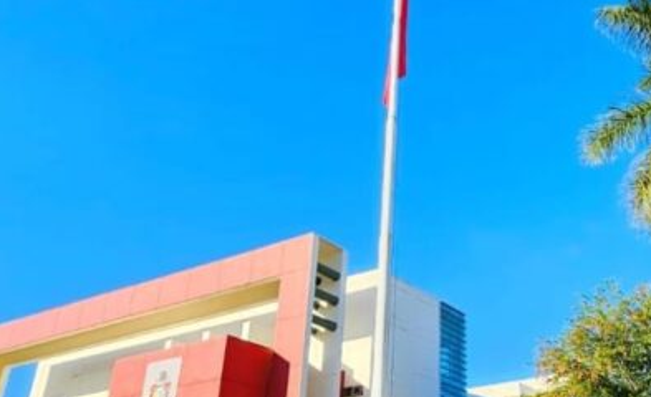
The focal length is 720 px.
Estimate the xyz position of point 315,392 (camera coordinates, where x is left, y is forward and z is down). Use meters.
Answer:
(0.27, 23.24, 6.24)

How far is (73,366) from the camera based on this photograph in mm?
33450

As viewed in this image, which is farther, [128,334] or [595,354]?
[128,334]

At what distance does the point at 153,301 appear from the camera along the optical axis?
28.2 metres

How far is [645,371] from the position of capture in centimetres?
2174

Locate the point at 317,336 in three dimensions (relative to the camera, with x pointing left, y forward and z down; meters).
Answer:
(0.22, 24.17, 4.61)

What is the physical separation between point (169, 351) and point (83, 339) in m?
9.40

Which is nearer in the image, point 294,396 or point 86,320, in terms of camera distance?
point 294,396

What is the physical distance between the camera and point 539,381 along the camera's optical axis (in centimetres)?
3118

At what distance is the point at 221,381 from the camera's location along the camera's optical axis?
71.1 feet

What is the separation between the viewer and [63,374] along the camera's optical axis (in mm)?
33683

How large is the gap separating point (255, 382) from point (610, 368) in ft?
36.7

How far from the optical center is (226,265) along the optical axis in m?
26.2

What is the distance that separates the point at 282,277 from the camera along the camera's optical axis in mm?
24094

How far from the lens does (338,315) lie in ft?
78.9

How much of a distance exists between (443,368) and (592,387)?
8071 mm

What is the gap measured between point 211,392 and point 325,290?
16.5ft

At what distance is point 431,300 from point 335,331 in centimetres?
725

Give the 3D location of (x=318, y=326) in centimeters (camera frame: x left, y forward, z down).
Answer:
(16, 2391, 423)

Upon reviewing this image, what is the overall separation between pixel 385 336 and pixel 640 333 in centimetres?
941
